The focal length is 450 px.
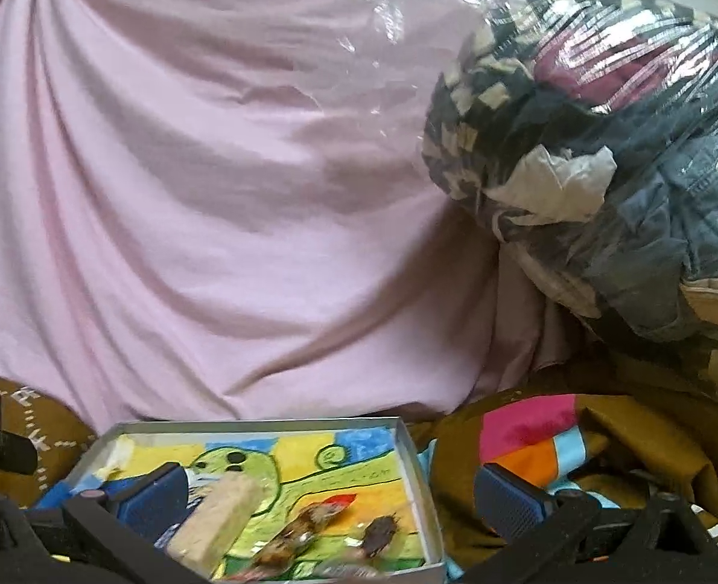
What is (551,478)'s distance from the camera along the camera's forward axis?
0.994 feet

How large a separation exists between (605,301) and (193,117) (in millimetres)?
529

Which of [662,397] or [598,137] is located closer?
[598,137]

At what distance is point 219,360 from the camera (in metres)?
0.501

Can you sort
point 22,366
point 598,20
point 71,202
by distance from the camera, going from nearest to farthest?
point 598,20 < point 22,366 < point 71,202

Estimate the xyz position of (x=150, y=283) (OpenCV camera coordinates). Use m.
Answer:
(-0.256, -0.016, 0.514)

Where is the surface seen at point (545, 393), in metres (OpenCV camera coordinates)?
(0.201, 0.102, 0.440)

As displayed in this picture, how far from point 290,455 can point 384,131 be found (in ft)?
1.370

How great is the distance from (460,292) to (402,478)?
25.5cm

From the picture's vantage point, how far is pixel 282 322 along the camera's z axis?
508 mm

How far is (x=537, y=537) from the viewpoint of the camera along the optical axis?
67 mm

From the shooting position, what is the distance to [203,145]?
525 mm

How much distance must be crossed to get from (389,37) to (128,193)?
36.9 centimetres

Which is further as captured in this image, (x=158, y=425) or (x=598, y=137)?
(x=158, y=425)

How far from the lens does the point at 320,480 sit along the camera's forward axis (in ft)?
1.385

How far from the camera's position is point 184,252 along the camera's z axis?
1.707 ft

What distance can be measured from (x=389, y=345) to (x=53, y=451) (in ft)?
1.338

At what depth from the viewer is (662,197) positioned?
273mm

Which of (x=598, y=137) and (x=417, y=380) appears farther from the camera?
(x=417, y=380)

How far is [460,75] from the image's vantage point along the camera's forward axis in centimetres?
35.8

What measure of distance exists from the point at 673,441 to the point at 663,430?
13 mm

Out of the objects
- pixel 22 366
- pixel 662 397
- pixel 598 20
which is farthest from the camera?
pixel 22 366

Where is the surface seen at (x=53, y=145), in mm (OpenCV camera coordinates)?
(-425, -228, 507)
